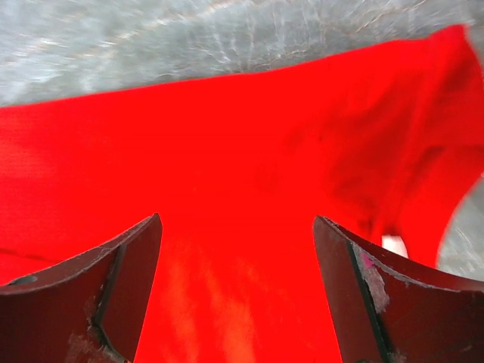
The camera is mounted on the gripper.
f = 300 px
(1) Along the gripper's axis, how far is the red fabric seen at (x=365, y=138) ahead of the jaws (centimeters)? Round it.
Solution: 5
(2) How far is the red fabric laterally from where the fingertips are (centimeters)? Round it. Positive means left.
Solution: -7
